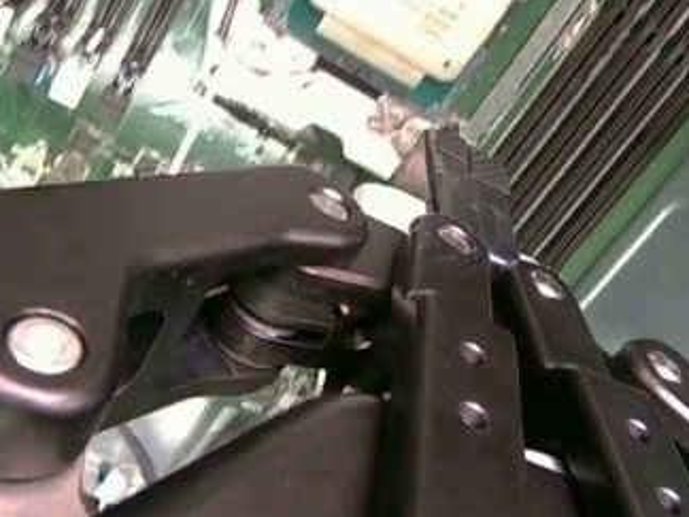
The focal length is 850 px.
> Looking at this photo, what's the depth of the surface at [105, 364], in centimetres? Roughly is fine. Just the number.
7
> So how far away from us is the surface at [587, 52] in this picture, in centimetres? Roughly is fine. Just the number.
21
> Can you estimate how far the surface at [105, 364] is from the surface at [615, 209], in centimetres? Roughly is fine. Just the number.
19
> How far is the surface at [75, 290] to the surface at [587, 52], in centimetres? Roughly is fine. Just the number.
16
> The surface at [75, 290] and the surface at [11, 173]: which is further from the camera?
surface at [11, 173]
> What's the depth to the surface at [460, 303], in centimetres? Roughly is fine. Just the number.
11
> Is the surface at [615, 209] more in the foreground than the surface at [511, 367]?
no
